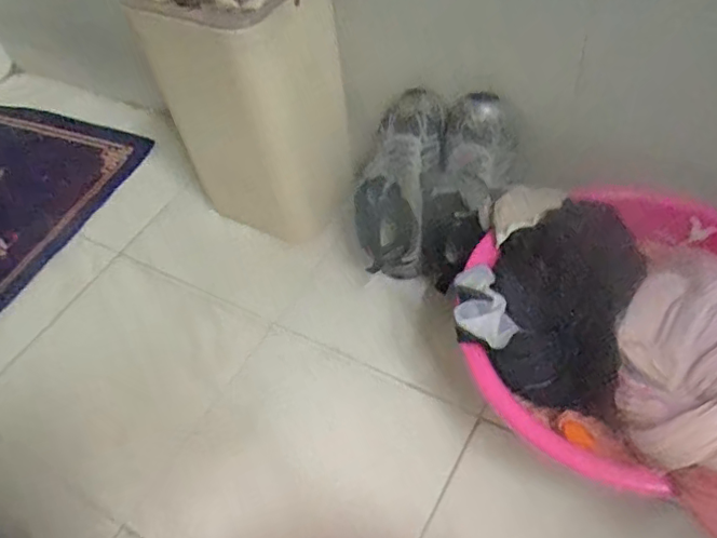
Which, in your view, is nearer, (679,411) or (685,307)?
(679,411)

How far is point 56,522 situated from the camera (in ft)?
2.231

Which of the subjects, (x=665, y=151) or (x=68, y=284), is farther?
(x=68, y=284)

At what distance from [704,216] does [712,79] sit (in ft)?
0.505

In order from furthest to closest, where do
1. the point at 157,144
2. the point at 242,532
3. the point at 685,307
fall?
the point at 157,144 > the point at 242,532 > the point at 685,307

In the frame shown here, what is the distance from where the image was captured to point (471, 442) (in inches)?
27.90

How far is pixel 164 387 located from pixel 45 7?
76.1 centimetres

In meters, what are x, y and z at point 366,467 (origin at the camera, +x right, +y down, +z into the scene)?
(0.009, 0.230, 0.714)

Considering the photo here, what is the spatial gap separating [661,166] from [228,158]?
56.6 cm

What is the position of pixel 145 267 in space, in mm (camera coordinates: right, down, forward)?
(-329, -3, 951)

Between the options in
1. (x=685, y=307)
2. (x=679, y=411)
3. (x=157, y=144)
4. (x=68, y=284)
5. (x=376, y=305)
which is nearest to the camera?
(x=679, y=411)

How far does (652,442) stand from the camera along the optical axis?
1.592 feet

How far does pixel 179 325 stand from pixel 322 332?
0.210 meters

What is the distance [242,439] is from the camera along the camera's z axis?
2.468 ft

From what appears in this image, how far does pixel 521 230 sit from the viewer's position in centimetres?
69.1

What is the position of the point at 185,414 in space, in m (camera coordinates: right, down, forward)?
(-0.220, 0.184, 0.781)

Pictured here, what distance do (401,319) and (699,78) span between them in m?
0.459

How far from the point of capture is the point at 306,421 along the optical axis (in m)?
0.757

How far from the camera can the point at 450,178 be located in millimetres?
757

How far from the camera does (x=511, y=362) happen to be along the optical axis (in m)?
0.607

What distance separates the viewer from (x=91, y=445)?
0.766m

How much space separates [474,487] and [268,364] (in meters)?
0.299
